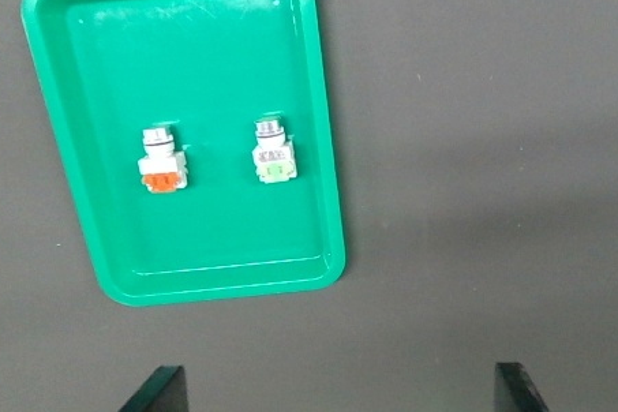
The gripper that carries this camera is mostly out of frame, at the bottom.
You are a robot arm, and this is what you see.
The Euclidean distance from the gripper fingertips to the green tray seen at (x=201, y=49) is 438mm.
